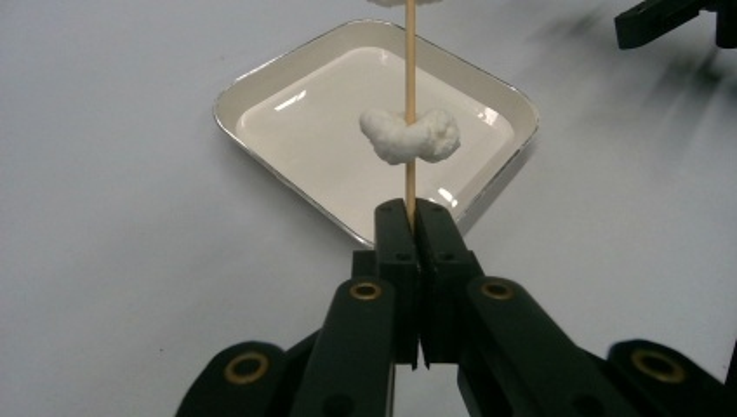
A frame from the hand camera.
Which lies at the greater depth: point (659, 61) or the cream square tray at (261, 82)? Point (659, 61) is the farther one.
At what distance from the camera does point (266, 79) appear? About 0.232 metres.
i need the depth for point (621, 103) It's about 0.270 metres away.
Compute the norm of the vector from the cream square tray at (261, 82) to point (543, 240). Close to 0.185 metres.
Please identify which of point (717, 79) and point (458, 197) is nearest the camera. Point (458, 197) is closer to the camera.
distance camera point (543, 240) Around 0.197 metres.
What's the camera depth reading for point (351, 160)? I'd say 0.214 metres.
